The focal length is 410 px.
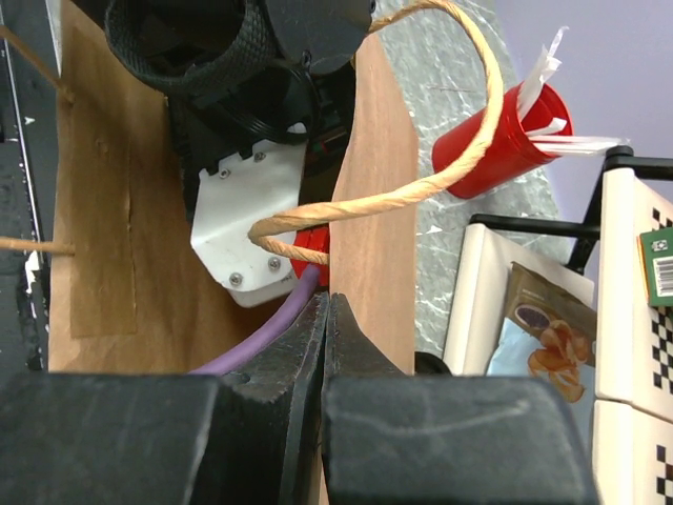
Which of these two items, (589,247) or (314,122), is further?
(589,247)

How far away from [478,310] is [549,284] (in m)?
0.125

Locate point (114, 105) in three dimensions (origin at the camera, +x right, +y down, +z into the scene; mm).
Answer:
(-129, -81, 230)

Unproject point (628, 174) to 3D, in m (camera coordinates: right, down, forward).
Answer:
(0.286, -0.077, 0.412)

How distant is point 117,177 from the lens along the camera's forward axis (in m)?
0.237

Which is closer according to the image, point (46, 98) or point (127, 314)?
point (127, 314)

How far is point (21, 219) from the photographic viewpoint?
0.365m

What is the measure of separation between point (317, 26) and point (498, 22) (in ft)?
2.661

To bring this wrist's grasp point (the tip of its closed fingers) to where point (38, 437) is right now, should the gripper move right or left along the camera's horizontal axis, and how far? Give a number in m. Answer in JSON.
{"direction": "left", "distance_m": 0.018}

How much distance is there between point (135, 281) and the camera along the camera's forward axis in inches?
9.57

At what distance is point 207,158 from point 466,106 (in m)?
0.567

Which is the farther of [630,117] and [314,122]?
[630,117]

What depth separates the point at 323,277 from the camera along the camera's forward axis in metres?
0.172

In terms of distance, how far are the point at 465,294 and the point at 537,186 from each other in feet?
0.945

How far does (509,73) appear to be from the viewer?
2.454 ft

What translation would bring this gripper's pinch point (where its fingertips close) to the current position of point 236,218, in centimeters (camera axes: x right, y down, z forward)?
(-4.3, -3.3, 3.4)

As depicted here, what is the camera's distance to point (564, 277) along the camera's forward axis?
62.8cm

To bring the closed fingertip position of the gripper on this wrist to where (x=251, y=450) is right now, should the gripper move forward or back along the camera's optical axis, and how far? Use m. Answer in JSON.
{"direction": "back", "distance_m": 0.103}

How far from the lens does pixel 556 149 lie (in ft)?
1.609

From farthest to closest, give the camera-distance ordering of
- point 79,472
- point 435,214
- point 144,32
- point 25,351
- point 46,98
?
point 435,214 → point 46,98 → point 25,351 → point 144,32 → point 79,472

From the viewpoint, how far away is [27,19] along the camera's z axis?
1.334 ft

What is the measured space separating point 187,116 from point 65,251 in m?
0.093

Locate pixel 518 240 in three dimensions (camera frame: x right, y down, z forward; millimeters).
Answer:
(279, -16, 658)

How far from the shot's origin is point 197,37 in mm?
127

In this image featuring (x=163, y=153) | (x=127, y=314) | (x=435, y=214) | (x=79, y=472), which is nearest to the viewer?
(x=79, y=472)

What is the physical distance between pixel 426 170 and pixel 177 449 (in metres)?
0.602

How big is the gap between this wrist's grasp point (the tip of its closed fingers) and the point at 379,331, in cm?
5.6
